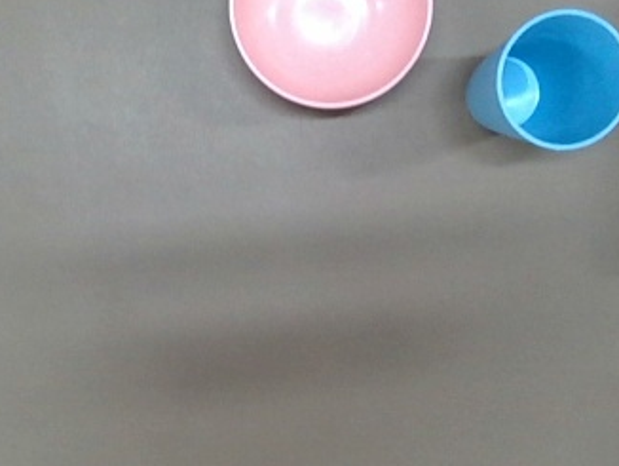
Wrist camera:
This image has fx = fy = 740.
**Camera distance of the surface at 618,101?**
About 0.462 meters.

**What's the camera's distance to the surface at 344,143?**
0.546 meters from the camera.

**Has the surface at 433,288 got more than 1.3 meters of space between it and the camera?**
Nope

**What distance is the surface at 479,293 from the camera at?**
I'd estimate 0.569 meters.

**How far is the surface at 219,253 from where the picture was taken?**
It's roughly 0.546 meters from the lens.

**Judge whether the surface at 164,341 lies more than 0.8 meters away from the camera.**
Nope

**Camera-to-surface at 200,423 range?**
0.559 meters or so.

